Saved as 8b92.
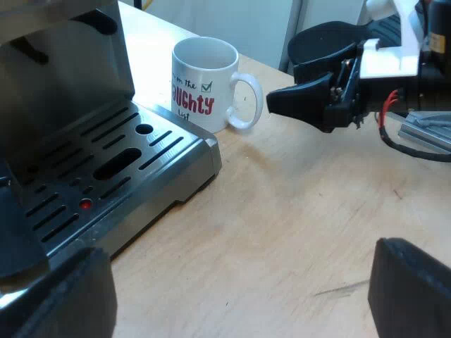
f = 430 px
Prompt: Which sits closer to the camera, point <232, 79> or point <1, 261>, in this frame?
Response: point <1, 261>

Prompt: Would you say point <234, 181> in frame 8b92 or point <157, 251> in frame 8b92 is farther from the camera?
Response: point <234, 181> in frame 8b92

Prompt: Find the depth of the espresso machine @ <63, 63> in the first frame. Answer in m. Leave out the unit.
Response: 0.398

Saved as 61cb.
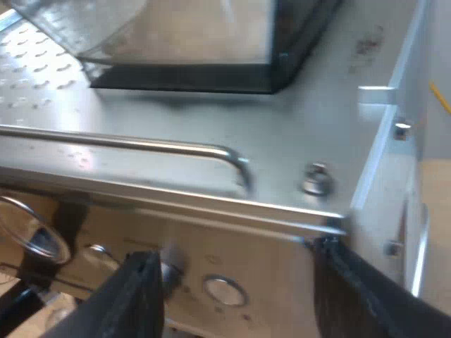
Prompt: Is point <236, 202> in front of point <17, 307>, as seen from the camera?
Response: Yes

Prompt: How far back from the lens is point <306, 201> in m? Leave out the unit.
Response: 0.126

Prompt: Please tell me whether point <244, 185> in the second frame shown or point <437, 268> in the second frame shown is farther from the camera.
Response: point <437, 268> in the second frame shown

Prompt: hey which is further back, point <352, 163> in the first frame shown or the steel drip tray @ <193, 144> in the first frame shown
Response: point <352, 163> in the first frame shown

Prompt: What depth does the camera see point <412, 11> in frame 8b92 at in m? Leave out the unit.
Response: 0.375

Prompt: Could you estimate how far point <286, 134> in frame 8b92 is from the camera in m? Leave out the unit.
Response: 0.570

